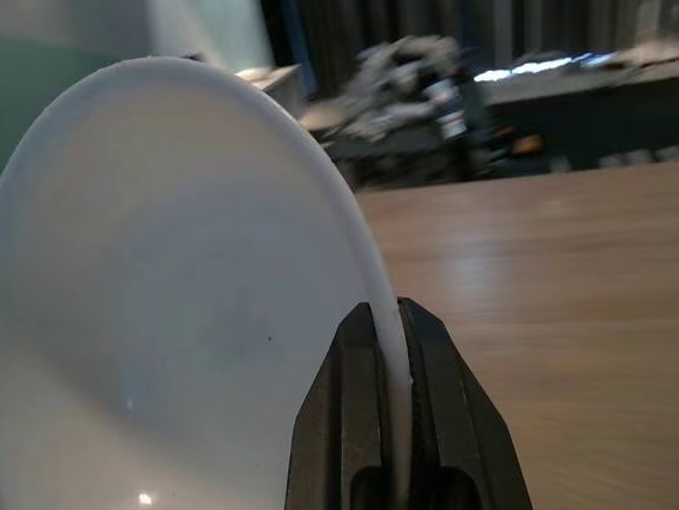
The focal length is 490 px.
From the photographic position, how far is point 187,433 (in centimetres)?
14.8

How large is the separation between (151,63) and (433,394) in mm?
89

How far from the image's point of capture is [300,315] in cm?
12.2

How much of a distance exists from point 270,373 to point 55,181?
0.276ft

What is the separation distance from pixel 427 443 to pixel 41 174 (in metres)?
0.13

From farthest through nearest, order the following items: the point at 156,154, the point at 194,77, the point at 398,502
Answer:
the point at 156,154, the point at 194,77, the point at 398,502

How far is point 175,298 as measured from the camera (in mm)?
148

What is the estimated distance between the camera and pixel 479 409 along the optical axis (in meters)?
0.07

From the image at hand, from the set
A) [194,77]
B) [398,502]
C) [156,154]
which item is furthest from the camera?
[156,154]

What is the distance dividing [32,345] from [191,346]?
5.4cm

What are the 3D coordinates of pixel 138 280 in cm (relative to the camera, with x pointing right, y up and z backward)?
(-6.3, -0.8, -15.2)

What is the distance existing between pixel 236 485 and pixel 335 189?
3.86 inches

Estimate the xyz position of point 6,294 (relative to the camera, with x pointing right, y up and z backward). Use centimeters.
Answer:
(-10.6, -1.3, -15.2)

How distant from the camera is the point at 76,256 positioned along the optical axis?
0.15 metres

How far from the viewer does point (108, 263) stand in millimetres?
153

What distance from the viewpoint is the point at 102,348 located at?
0.515ft

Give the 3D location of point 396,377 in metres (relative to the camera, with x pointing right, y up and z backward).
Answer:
(0.009, -0.020, -0.080)

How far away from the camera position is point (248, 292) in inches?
5.23

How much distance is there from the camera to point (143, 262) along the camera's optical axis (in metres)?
0.15

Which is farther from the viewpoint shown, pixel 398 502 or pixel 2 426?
pixel 2 426

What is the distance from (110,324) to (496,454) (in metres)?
0.13

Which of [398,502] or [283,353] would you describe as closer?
[398,502]

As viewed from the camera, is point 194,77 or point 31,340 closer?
point 194,77
